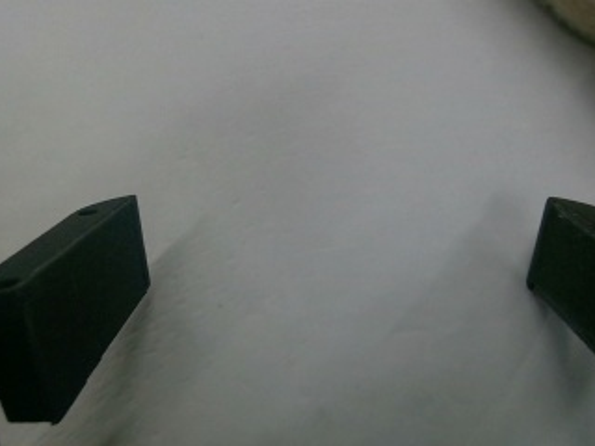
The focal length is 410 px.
Estimate depth: point (372, 270).
A) 10.1 cm
B) 5.0 cm
-> A
Ranking point (300, 417) and point (95, 164) by distance from the camera, which comes out farther?
A) point (300, 417)
B) point (95, 164)
-> B
Calculate the distance from point (372, 270) to point (467, 262).
A) 2.4 cm
B) 1.4 cm
C) 0.8 cm
-> A
